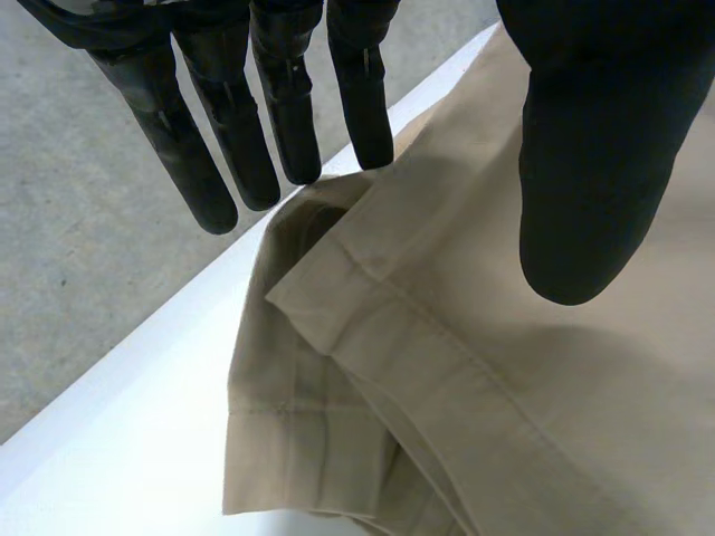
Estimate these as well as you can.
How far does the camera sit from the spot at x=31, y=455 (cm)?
I'd estimate 42.3 centimeters.
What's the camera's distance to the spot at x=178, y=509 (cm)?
Around 23.6 centimeters.
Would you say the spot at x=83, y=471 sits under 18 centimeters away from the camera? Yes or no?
no
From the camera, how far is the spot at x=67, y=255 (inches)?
Around 20.8 inches.
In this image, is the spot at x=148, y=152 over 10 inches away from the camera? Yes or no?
yes
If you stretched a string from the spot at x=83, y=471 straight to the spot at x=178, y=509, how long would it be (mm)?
Looks like 149 millimeters.
